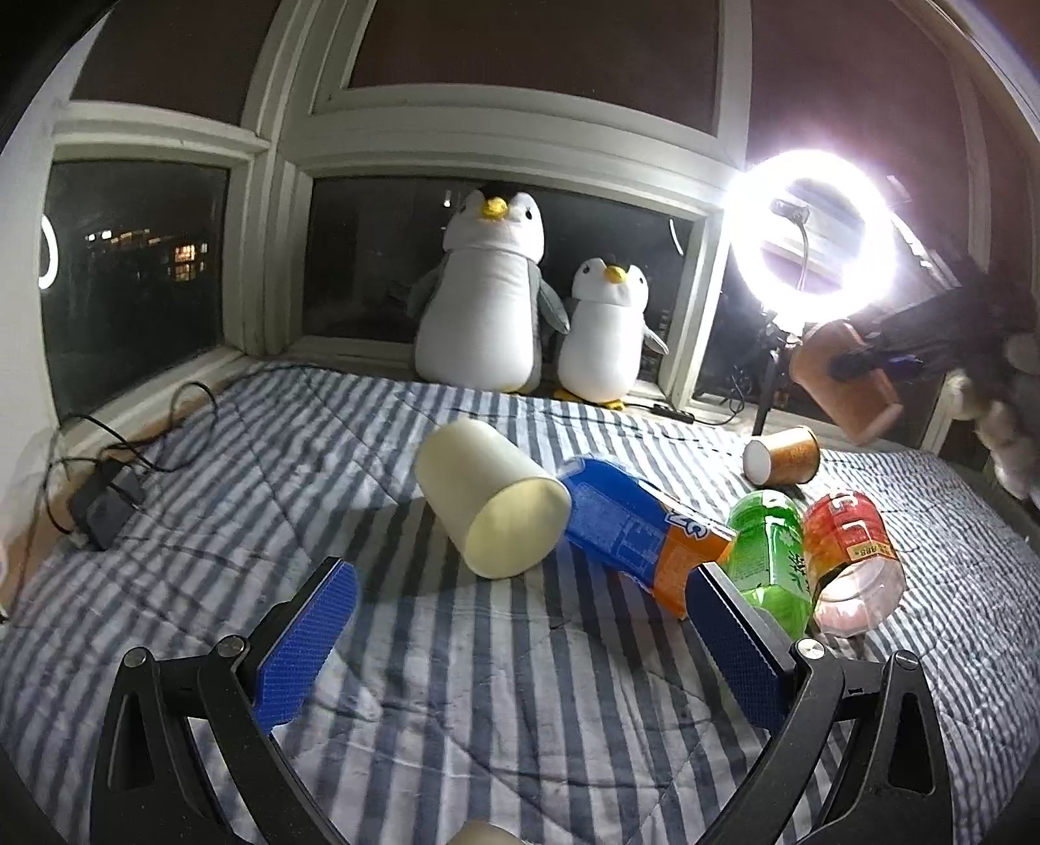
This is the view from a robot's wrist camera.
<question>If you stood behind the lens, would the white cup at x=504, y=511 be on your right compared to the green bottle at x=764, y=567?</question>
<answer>No.</answer>
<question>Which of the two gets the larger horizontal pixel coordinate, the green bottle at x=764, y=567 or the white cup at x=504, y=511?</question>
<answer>The green bottle.</answer>
